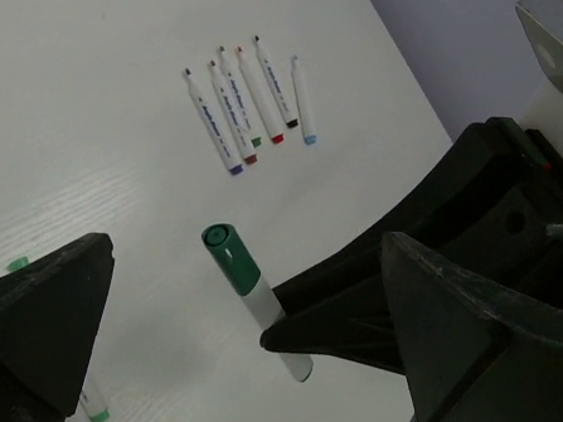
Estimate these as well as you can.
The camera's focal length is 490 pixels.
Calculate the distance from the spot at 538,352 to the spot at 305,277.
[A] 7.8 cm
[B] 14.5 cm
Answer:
B
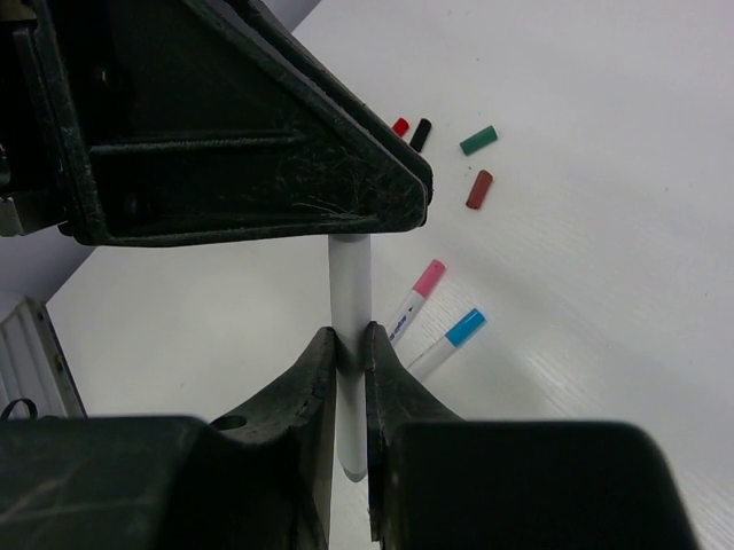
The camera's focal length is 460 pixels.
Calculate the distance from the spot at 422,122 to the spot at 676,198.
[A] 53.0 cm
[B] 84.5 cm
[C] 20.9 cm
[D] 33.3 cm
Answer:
C
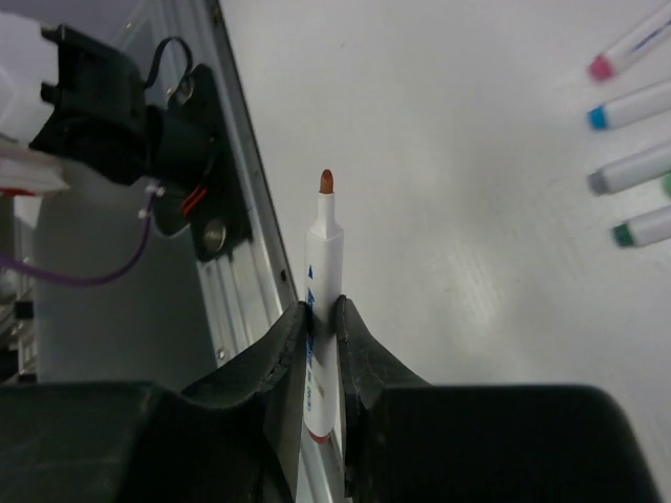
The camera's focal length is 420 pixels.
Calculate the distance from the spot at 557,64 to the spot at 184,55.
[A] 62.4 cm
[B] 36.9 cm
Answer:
B
